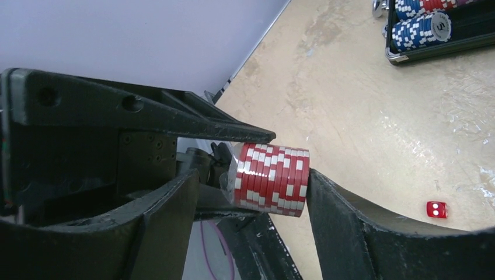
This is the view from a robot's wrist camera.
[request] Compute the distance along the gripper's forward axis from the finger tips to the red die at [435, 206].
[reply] 5.6cm
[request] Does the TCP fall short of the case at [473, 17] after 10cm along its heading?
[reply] yes
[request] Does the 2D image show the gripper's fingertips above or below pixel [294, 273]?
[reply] above
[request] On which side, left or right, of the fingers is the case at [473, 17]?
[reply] right
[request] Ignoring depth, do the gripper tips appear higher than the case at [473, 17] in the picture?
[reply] no
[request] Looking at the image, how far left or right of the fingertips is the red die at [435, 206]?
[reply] right 20.4cm
